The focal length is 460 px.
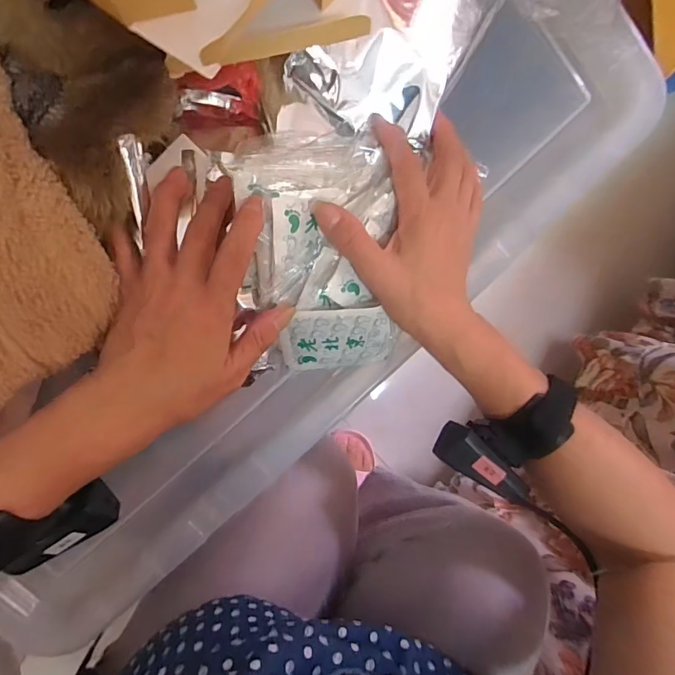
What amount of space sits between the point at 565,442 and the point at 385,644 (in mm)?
191

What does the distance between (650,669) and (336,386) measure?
25.7 cm

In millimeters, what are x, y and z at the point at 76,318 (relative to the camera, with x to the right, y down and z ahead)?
(-146, -11, 261)

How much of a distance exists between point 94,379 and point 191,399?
0.179 feet

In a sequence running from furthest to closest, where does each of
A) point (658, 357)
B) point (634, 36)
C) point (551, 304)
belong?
1. point (551, 304)
2. point (658, 357)
3. point (634, 36)

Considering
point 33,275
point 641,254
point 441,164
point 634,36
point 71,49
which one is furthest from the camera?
point 641,254

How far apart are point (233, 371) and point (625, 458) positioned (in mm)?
262

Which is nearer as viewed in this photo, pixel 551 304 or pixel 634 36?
pixel 634 36

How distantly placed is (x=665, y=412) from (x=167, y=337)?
1.910 feet

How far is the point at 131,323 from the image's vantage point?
0.901 feet

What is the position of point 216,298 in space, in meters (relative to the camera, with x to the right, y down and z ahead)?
(-0.072, -0.023, 0.275)

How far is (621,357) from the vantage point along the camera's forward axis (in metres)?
0.609

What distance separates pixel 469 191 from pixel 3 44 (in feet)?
0.983

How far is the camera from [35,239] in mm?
238

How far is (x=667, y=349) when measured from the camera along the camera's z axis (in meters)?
0.586

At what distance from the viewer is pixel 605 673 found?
0.285m

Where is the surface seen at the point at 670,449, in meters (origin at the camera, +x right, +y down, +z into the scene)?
(0.367, 0.124, 0.513)

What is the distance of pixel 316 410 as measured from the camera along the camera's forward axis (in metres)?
0.375

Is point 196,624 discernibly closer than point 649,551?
No

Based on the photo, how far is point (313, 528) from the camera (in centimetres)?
40.8

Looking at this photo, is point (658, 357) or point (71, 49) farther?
point (658, 357)

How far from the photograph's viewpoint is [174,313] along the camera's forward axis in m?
0.272

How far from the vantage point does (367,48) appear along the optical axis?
310mm
